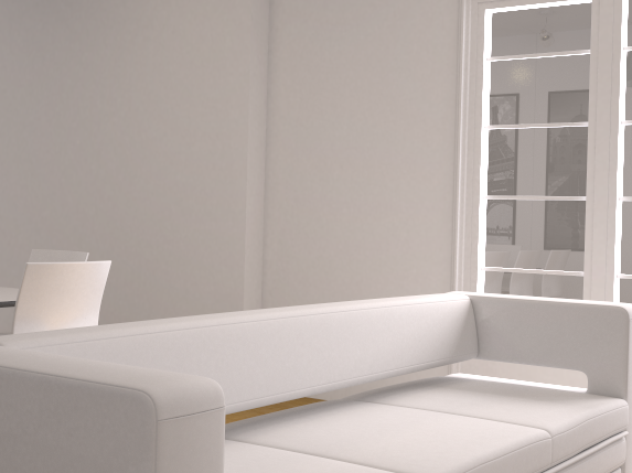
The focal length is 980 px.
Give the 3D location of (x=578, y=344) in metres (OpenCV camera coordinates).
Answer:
(1.00, 0.41, 3.71)

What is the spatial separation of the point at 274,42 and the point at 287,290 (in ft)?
5.38

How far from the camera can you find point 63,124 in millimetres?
7406

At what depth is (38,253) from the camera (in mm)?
5708

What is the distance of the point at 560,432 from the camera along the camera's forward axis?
3.05m

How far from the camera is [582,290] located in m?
5.27

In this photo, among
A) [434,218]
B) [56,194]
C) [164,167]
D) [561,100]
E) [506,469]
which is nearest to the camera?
[506,469]

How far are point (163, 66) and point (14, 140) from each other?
1.66 metres

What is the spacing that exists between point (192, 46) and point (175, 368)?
174 inches

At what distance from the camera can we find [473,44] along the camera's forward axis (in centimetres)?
560

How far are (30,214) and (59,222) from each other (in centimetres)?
34

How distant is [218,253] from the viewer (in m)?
6.50

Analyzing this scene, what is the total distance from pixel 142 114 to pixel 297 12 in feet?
4.49

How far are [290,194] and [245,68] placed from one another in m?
0.87

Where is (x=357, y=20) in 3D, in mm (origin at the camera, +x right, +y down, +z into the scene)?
(262, -1346, 6074)

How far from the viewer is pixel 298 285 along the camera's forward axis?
634cm

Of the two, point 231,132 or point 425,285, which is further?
point 231,132

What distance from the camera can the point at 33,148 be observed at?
761 cm

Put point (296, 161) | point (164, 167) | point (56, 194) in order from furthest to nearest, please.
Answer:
point (56, 194), point (164, 167), point (296, 161)

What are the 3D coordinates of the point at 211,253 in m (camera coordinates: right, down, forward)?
(-0.70, 0.11, 6.54)

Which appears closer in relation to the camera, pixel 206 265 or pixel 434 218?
pixel 434 218

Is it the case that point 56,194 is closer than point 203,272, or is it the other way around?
point 203,272

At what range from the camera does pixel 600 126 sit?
516 centimetres
